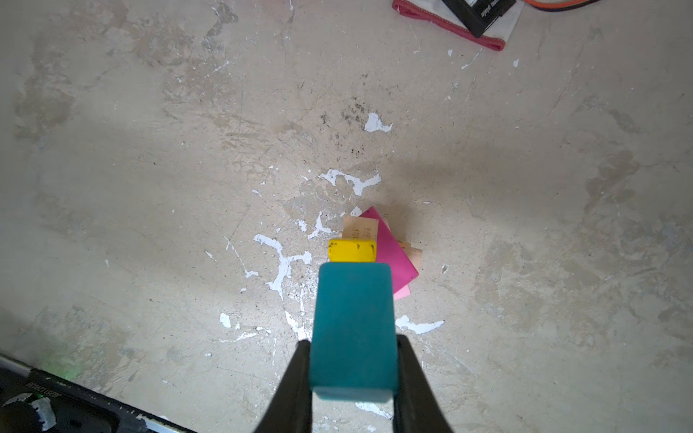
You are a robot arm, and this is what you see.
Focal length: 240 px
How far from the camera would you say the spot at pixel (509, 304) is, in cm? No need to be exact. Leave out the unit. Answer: 26
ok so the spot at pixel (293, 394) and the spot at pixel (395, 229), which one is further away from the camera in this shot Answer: spot at pixel (395, 229)
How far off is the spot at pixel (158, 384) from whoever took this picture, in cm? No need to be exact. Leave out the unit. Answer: 29
